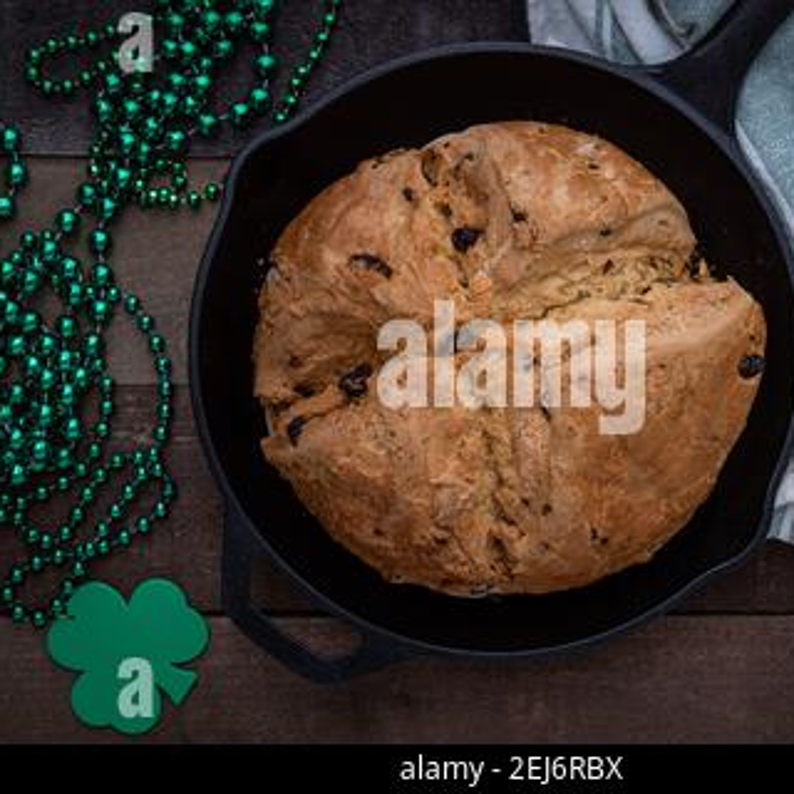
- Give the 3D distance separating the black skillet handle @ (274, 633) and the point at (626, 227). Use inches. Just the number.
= 8.7
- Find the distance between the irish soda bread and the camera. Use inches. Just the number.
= 27.5
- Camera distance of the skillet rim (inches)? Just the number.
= 28.6
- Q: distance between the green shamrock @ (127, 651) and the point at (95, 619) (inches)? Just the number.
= 0.8
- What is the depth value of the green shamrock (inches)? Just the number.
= 31.9
